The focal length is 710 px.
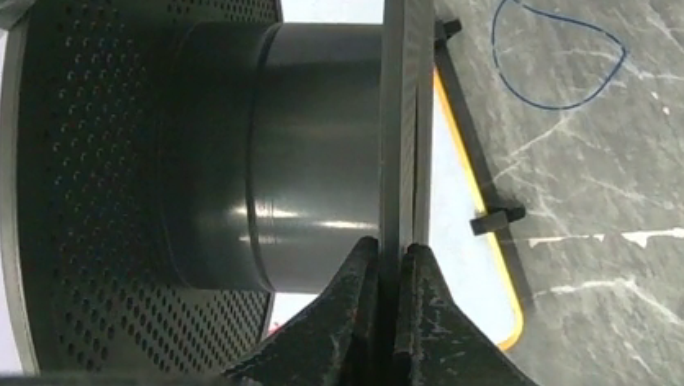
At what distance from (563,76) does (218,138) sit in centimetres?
31.7

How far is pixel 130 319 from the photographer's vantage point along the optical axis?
16.1cm

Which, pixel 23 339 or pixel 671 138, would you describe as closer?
pixel 23 339

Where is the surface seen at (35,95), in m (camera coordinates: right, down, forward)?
(-0.053, -0.017, 0.131)

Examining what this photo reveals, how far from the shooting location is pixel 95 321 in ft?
0.492

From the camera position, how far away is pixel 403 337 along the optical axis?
0.093m

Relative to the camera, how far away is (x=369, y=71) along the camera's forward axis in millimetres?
172

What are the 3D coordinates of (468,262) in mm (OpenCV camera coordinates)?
(101, 55, 553)

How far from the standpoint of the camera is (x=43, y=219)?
135mm

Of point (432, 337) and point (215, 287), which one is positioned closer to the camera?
point (432, 337)

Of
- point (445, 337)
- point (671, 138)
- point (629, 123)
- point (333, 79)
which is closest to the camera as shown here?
point (445, 337)

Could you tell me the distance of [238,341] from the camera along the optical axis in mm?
206

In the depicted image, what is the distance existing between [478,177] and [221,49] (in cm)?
40.0

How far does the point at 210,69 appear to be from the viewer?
0.178 metres

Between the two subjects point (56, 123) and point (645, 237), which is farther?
point (645, 237)

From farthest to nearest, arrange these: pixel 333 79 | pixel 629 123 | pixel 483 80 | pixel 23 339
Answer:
pixel 483 80
pixel 629 123
pixel 333 79
pixel 23 339

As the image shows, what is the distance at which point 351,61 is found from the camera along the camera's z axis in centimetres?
17.5

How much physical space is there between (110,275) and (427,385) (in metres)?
0.096

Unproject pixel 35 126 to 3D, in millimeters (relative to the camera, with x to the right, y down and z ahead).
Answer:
(-54, -12, 132)

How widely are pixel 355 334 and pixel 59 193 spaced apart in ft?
0.236

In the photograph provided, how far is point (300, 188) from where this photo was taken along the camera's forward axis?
173mm

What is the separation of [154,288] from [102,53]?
2.15 inches

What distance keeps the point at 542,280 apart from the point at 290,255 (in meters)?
0.404
